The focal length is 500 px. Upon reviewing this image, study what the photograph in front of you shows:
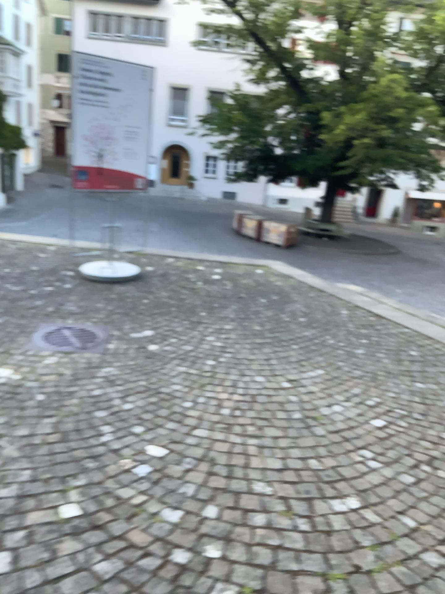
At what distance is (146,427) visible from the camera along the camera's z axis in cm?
263

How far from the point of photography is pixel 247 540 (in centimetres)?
185

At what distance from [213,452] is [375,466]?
79 cm

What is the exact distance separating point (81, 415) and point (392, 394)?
1.97 meters

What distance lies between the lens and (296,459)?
2.43 metres

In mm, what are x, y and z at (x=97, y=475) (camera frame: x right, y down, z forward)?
(-536, 798, 2162)

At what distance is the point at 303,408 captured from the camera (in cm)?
300

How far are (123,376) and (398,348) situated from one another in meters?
2.34

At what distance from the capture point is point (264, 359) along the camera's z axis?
3.73 meters

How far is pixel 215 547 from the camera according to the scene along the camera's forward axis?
1.79 m

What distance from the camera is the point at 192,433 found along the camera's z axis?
8.51 feet

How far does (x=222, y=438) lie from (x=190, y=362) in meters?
1.07

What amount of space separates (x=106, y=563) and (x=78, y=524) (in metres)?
0.23

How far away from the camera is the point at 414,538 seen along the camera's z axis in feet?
6.48

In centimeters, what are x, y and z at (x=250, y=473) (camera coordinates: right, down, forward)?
(13, 83, 228)

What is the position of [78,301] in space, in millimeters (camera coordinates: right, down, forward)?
(-1343, 105, 4711)

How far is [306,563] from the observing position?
1.77m

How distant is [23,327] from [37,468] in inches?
80.5
